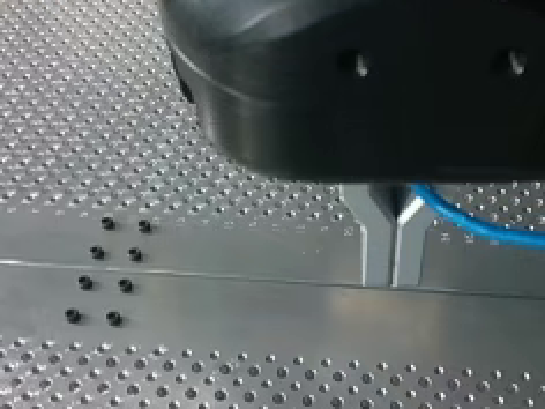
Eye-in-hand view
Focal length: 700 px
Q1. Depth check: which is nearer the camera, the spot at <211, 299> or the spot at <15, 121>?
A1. The spot at <211, 299>

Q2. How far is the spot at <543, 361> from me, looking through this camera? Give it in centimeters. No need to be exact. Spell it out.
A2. Forty-eight centimetres

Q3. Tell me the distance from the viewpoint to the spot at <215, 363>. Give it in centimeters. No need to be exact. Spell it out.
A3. Fifty centimetres

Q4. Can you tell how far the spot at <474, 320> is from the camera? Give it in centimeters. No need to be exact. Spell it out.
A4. Fifty-one centimetres

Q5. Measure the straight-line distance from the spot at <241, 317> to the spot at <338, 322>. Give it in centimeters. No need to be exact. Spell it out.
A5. Seven centimetres

